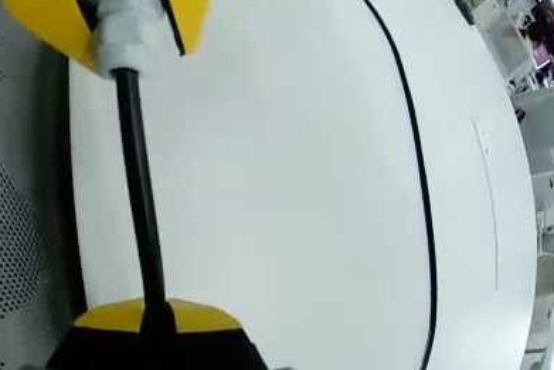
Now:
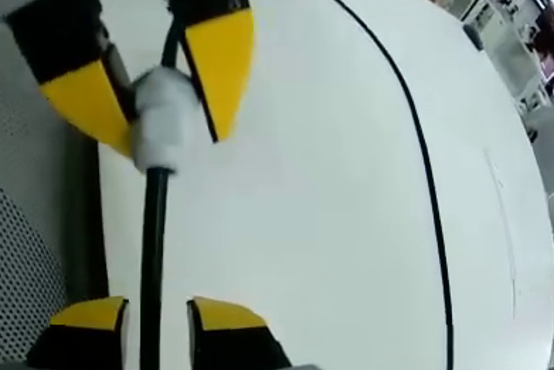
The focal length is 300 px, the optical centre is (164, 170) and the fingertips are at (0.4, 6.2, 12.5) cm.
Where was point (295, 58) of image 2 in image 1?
[279, 7]
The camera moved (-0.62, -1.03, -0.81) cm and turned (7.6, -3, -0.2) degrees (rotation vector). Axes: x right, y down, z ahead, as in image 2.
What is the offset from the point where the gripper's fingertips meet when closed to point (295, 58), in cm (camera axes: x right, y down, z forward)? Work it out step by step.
In image 1: (279, 7)
Lens distortion: too large to triangulate
Depth by eye ≈ 25.8 cm
Right of the camera ≈ 12.8 cm
Down from the camera ≈ -10.8 cm
From the fingertips = (right, down, depth) - fingertips = (12.8, -10.8, 25.8) - (0.4, 6.2, 12.5) = (12.4, -17.0, 13.3) cm
Between the fingers? no
